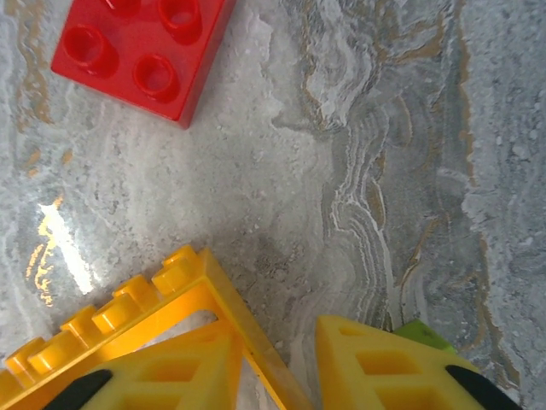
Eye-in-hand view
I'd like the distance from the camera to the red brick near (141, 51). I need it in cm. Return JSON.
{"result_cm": 8.0}
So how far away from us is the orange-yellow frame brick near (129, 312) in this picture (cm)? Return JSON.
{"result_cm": 7.8}
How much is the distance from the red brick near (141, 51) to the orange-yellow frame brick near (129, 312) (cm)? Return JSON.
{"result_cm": 6.2}
